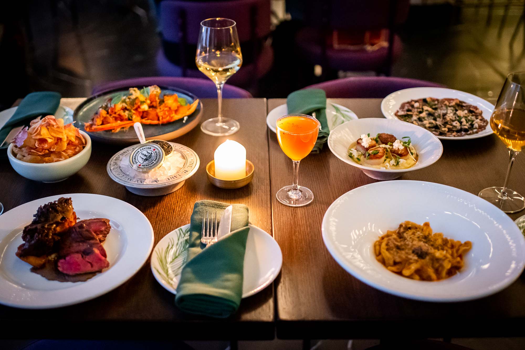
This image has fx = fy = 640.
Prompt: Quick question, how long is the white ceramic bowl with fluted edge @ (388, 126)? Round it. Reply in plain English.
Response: It's 0.2 m long.

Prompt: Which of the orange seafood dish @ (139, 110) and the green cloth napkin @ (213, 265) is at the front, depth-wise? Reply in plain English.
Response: The green cloth napkin.

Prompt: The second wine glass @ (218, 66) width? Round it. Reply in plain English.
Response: Best guess: 0.1 m.

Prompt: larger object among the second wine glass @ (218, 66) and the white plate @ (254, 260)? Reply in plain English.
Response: The second wine glass is bigger in reality.

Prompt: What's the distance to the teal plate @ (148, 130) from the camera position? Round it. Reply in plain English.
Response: It's 1.3 m away.

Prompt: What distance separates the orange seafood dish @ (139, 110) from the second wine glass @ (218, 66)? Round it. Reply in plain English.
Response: About 0.2 m, straight-line.

